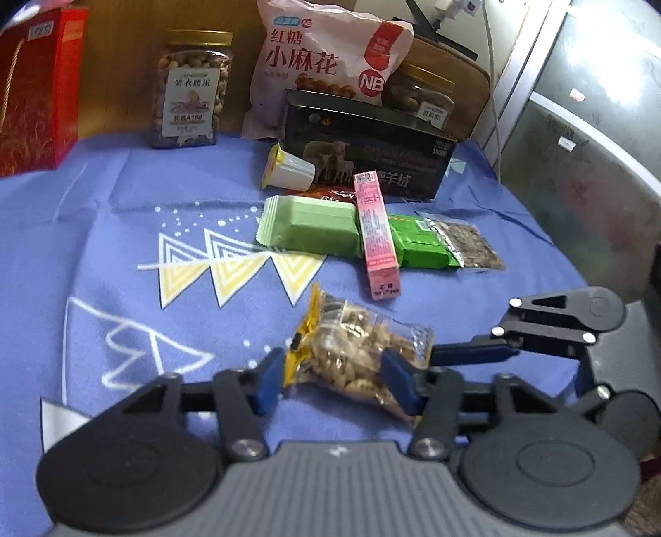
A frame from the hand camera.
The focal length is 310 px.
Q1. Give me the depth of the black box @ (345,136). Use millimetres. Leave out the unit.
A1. 292

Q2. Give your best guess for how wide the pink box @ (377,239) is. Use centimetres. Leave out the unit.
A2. 2.1

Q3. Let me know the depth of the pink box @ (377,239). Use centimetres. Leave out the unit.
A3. 22.7

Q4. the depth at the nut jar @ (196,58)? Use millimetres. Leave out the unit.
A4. 256

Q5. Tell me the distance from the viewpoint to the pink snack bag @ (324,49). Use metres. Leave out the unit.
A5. 0.324

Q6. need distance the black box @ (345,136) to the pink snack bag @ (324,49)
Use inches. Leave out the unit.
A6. 6.6

